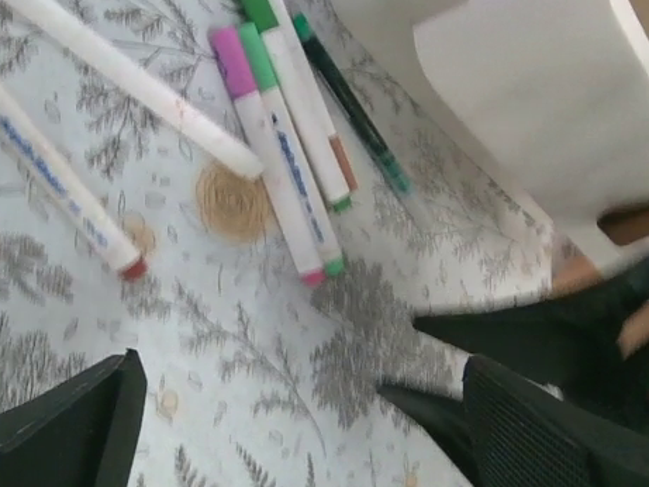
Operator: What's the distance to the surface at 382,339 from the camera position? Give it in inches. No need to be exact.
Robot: 13in, roughly.
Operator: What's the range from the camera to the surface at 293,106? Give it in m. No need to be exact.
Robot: It's 0.29m away.
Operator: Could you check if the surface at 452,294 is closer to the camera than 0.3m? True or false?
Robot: false
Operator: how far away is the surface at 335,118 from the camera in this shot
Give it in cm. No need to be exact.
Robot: 33cm from the camera.
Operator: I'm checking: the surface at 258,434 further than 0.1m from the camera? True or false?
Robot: true
